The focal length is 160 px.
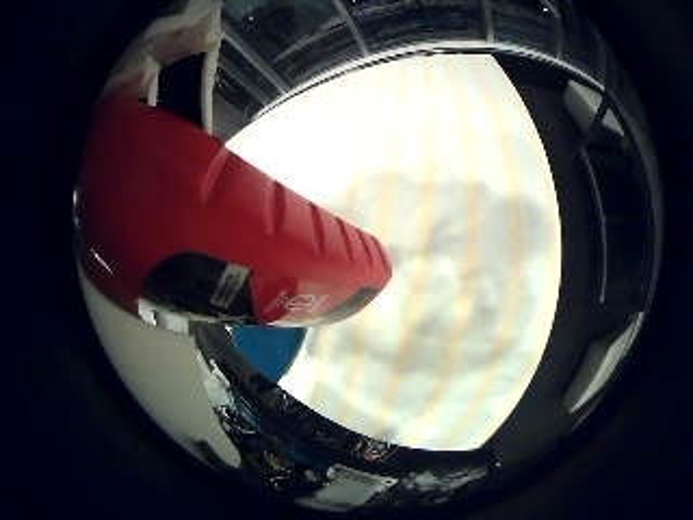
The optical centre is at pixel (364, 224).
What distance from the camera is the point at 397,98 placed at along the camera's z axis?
35.0 centimetres

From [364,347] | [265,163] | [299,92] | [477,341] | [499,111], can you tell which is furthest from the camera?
[299,92]

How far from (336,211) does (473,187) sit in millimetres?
232

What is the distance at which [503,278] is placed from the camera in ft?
0.55

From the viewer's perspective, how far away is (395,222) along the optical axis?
0.25 metres

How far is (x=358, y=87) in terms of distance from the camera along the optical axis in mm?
435

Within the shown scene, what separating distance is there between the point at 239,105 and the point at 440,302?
3.72 m

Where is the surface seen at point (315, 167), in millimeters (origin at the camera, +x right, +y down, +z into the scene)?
(-125, -112, 355)

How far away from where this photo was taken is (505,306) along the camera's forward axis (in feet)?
0.50

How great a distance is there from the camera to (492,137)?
0.760 ft

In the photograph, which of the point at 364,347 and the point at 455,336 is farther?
the point at 364,347

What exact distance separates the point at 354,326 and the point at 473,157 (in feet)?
1.09

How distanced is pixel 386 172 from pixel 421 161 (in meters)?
0.06

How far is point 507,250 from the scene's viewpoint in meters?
0.17

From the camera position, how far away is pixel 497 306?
0.518ft

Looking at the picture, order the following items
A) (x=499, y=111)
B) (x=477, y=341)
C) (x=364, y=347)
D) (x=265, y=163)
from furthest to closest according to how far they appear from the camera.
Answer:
1. (x=265, y=163)
2. (x=499, y=111)
3. (x=364, y=347)
4. (x=477, y=341)

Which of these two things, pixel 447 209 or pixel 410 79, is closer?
pixel 447 209

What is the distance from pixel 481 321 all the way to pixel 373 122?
422 mm

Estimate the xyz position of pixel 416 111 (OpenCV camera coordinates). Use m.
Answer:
(0.104, -0.231, 0.313)

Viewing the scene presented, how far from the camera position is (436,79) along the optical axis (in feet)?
1.10

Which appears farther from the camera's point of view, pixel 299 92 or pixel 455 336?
pixel 299 92

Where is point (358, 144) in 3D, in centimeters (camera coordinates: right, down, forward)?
(-2.4, -15.7, 33.5)
